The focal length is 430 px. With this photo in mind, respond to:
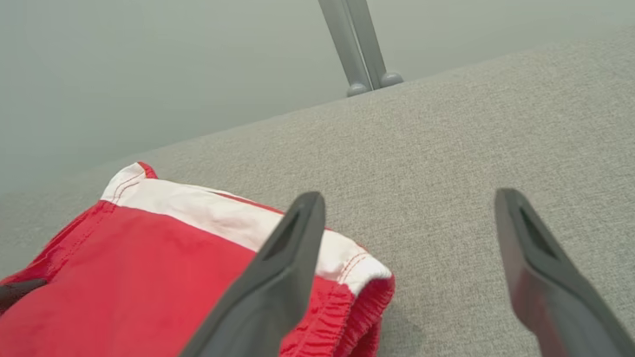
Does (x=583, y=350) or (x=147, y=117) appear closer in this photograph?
(x=583, y=350)

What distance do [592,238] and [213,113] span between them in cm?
68.0

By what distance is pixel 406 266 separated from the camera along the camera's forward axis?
0.235m

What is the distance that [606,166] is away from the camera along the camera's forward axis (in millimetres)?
233

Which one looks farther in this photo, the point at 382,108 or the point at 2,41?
the point at 2,41

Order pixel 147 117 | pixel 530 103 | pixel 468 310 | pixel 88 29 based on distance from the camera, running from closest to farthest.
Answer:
pixel 468 310, pixel 530 103, pixel 88 29, pixel 147 117

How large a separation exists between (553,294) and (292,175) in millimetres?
280

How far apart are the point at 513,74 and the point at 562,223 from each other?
0.639 ft

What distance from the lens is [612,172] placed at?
22.9 centimetres

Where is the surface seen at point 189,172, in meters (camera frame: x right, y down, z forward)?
(-0.113, -0.006, 0.410)

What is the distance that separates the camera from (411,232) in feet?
0.826

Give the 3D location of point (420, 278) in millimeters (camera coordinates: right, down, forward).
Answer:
(56, 54, 226)

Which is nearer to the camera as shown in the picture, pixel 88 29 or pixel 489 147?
pixel 489 147

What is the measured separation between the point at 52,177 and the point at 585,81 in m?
0.924

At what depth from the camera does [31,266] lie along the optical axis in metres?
0.337

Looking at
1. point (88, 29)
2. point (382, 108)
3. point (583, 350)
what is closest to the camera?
point (583, 350)

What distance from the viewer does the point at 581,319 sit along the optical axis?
65 mm

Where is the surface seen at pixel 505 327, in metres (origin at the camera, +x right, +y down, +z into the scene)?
(0.087, 0.070, 0.189)

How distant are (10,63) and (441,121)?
0.746m

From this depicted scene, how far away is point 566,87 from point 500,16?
0.381 m

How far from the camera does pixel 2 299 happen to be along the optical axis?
0.996 ft

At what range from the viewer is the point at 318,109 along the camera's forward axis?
1.467 ft

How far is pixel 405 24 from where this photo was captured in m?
0.663
